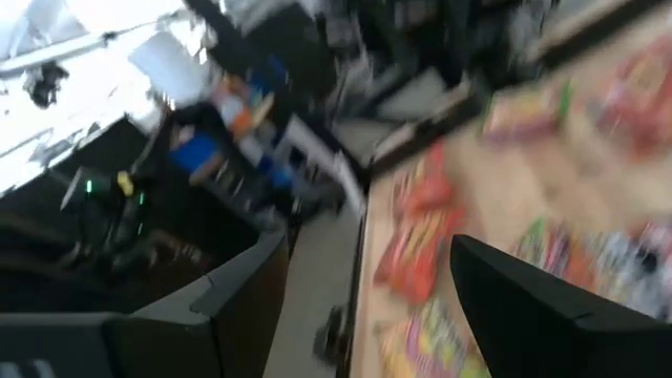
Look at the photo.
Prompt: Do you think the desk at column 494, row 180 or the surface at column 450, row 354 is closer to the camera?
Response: surface at column 450, row 354

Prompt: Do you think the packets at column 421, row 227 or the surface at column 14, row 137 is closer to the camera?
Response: packets at column 421, row 227

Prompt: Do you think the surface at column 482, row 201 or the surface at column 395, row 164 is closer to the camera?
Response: surface at column 482, row 201

